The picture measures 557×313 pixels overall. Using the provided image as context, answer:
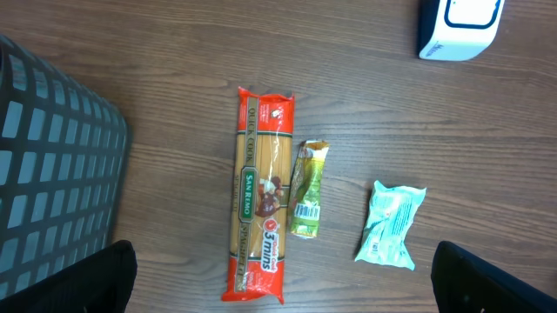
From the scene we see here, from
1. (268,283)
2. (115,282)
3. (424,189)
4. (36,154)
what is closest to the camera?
(115,282)

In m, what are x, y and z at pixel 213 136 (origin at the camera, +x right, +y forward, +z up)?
(-0.105, 0.443, 0.032)

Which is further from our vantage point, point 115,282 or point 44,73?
point 44,73

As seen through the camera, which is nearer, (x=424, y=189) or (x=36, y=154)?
(x=36, y=154)

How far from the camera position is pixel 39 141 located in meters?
0.245

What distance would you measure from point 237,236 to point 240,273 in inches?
1.98

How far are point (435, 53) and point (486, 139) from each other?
6.39 inches

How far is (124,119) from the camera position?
41.0cm

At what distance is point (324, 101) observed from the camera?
1.474 feet

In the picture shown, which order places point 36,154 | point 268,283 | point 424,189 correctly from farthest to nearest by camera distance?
1. point 424,189
2. point 268,283
3. point 36,154

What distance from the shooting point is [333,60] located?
453mm

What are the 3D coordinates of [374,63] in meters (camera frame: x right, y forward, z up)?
(0.152, 0.454, 0.153)

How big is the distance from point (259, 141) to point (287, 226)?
13.6cm

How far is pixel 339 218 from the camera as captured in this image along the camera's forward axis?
1.449 feet

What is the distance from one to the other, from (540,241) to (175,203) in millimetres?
580

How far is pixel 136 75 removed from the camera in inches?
17.53

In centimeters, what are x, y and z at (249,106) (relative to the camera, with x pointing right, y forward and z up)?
(-4.6, 41.9, 7.6)

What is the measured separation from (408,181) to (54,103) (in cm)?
46.0

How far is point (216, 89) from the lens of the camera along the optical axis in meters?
0.447

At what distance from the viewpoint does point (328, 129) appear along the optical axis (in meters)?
0.447

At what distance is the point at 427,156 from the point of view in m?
0.449

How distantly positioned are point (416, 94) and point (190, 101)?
36.2 cm

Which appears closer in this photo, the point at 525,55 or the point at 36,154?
the point at 36,154
